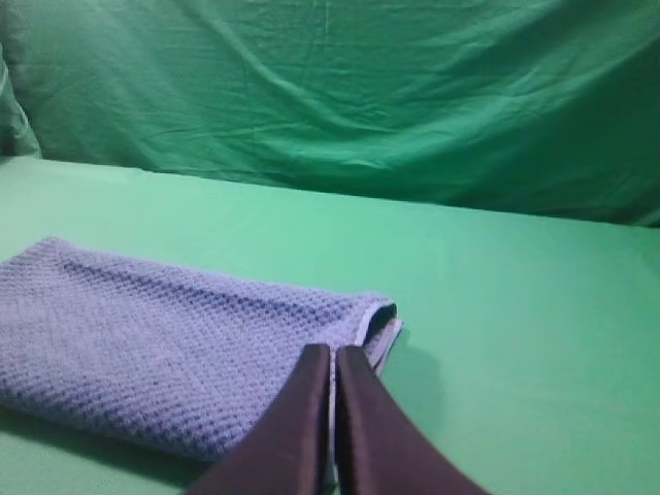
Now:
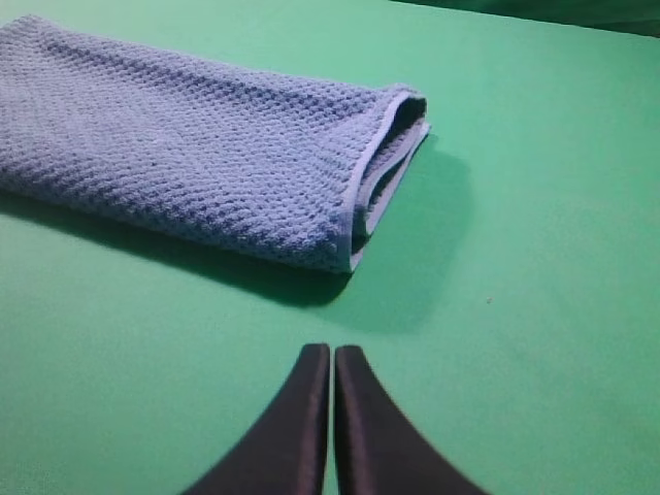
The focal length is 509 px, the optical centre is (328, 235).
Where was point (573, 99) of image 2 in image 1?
[527, 288]
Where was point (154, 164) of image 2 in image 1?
[155, 383]
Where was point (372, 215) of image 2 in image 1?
hidden
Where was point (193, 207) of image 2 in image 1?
[190, 426]
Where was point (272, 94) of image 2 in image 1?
[262, 303]
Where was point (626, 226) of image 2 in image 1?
[584, 417]
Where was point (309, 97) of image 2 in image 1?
[295, 306]
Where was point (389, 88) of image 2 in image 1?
[363, 296]
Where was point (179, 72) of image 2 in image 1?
[180, 286]
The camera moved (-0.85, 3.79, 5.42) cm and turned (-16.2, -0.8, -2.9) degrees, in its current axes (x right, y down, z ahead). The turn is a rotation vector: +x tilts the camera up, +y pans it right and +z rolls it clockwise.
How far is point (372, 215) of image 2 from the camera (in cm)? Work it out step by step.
In image 1: hidden, so can't triangulate
Depth by eye ≈ 33.1 cm
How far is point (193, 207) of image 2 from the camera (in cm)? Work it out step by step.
In image 1: (190, 426)
Lens distortion: small
With the camera's turn undone = (190, 426) rotated by (16.2, 0.8, 2.9) degrees = (200, 267)
Shift in y = 267 - 207 = 60 px
Pixels from centre = 267 - 235 = 32 px
Depth = (focal length · move down - pixels from centre · move ahead) / shift = (509 · 3.79 - 32 · 5.42) / 60 = (1929.11 - 173.44) / 60 = 1755.67 / 60 = 29.3 cm
